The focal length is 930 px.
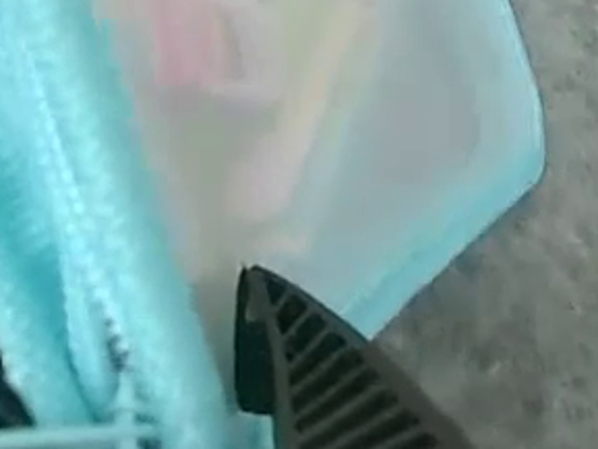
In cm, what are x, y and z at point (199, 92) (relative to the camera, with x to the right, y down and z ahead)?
(-2.4, -3.1, 21.8)

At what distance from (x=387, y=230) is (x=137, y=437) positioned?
139 millimetres

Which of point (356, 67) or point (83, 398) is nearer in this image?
point (83, 398)

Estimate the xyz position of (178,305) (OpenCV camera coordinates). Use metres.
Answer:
(-0.013, 0.009, 0.100)

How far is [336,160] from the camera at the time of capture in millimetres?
229

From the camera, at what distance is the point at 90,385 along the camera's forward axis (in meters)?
0.100

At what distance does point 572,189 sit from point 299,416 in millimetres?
183

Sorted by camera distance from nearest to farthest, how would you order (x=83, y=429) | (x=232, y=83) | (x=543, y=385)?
(x=83, y=429) < (x=232, y=83) < (x=543, y=385)

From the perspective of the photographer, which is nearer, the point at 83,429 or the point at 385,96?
the point at 83,429

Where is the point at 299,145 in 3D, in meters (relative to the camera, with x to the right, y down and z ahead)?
(0.000, -0.019, 0.225)

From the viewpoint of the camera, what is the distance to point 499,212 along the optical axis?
0.257 meters

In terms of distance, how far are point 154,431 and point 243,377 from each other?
0.075 ft

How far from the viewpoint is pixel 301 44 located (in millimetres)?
232

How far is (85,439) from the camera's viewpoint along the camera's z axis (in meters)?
0.096

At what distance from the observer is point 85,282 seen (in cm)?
9.7

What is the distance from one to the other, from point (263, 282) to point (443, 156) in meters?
0.123

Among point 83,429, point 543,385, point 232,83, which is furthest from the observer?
point 543,385

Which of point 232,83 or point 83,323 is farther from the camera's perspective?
point 232,83

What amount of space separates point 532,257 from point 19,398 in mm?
186

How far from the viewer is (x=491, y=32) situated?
0.261 m

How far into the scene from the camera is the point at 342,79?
234 mm

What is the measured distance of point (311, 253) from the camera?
0.221m

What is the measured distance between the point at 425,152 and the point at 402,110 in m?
0.012
